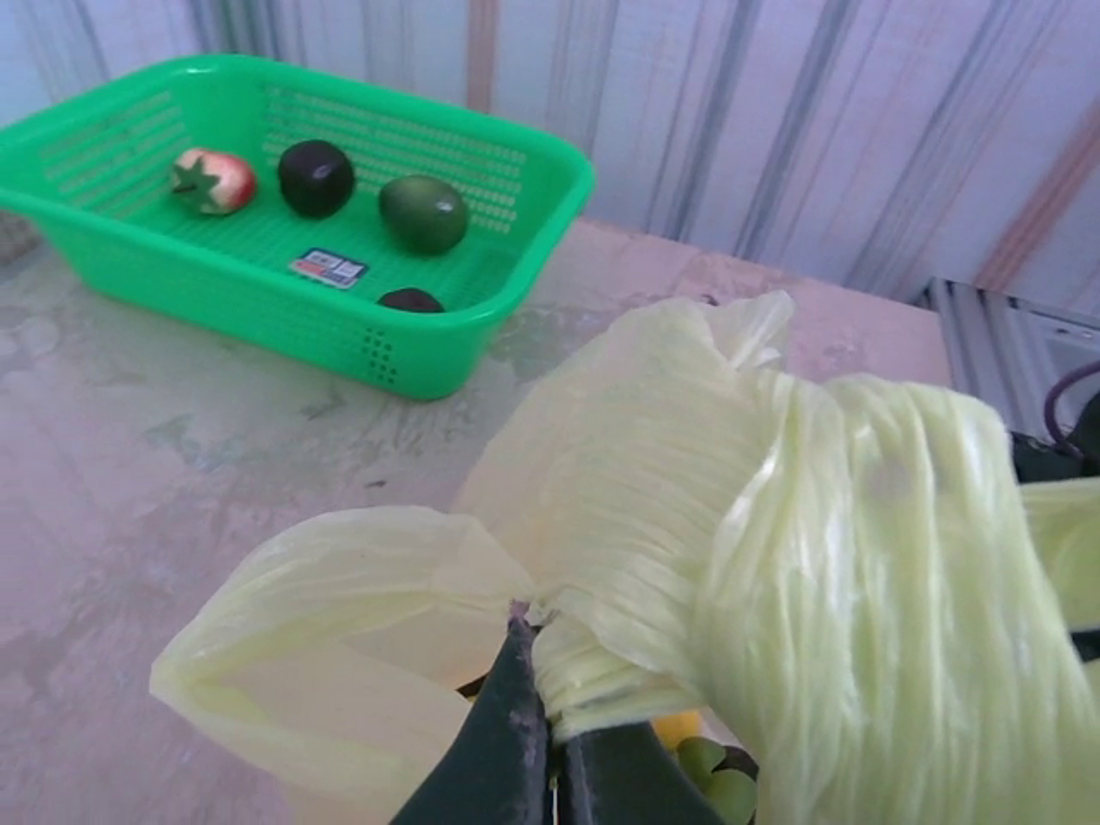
**Measure the width of the dark fruit at pixel 315,171 from the image. Use a full sentence.**
The dark fruit at pixel 315,171 is roughly 6.0 cm across.

**How far apart, point to point, are the red fruit at pixel 215,181 and the dark fruit at pixel 315,171? Use a full sentence.**
The dark fruit at pixel 315,171 lies at a distance from the red fruit at pixel 215,181 of about 7.8 cm.

